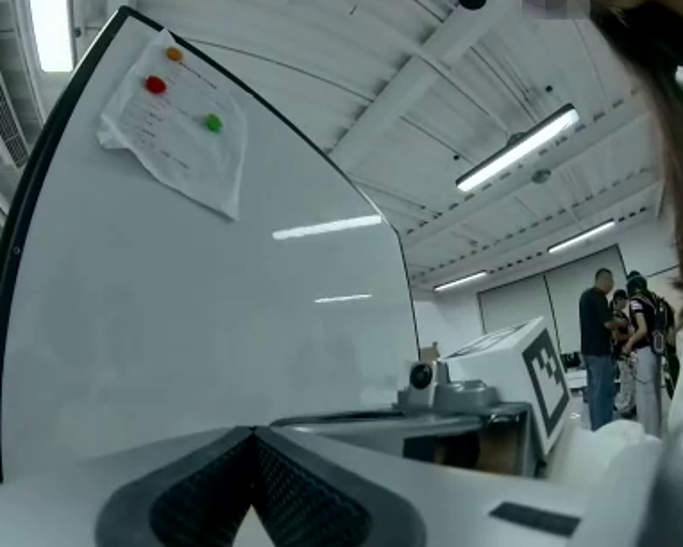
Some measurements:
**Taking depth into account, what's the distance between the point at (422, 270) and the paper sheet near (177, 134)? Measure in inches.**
223.9 inches

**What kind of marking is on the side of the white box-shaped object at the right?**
A black and white square fiducial-style pattern

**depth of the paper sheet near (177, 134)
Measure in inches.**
11.3 inches

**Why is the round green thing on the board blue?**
It isn't blue; the round thing on the lower right of the paper is green.

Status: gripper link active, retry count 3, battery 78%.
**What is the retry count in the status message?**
3 retries

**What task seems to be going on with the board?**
Possibly putting up or removing a paper

